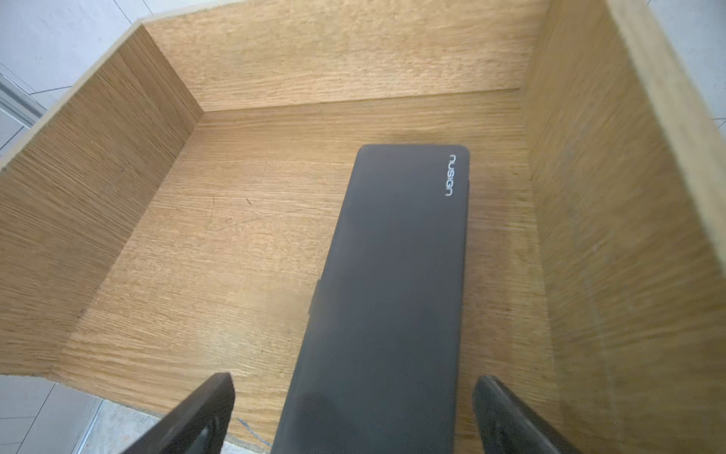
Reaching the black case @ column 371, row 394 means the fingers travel 0.7 cm right, 1.2 cm down and 0.4 cm forward.
